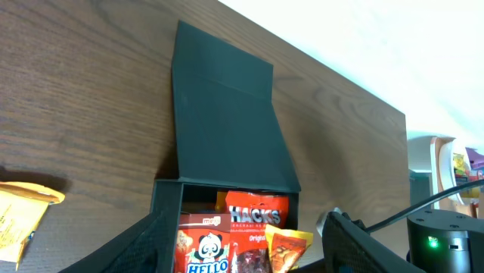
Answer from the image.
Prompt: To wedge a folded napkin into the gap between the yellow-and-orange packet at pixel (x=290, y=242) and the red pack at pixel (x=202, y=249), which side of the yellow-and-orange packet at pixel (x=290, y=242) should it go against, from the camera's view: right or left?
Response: left

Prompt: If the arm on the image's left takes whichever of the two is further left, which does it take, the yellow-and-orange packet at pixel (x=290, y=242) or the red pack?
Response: the red pack

